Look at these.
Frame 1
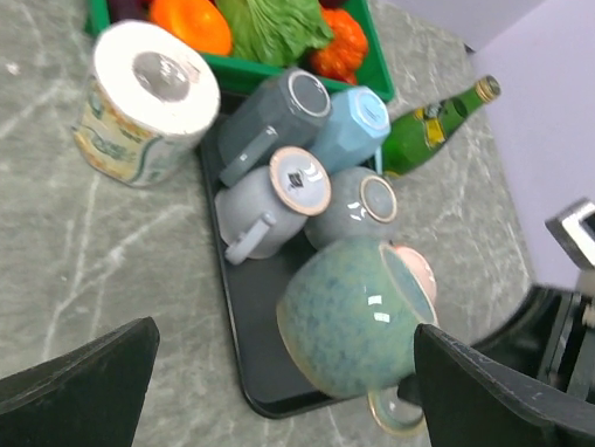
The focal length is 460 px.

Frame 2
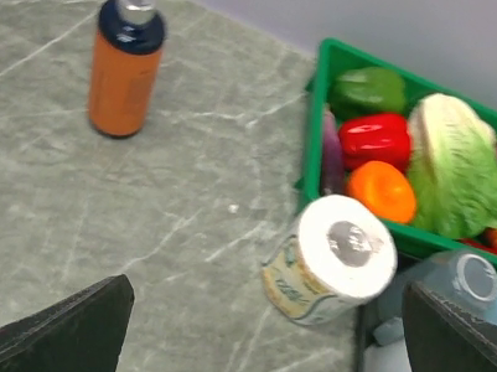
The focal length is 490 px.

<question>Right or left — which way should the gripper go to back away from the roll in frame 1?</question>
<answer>right</answer>
